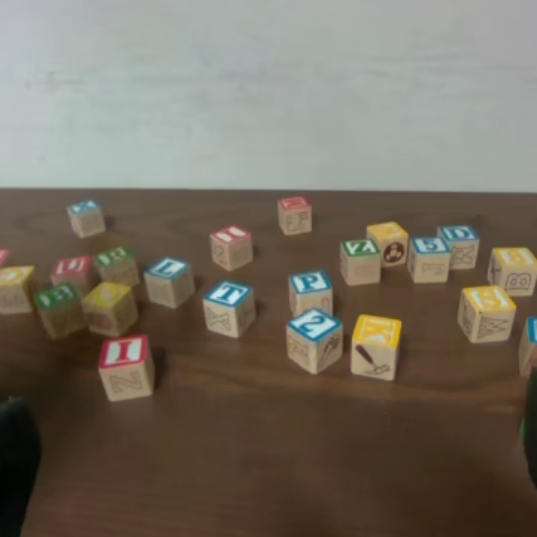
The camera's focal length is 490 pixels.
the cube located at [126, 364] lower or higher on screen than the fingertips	higher
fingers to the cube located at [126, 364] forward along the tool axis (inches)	7.4
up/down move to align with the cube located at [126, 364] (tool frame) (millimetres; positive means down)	119
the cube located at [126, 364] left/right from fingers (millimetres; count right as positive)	-101
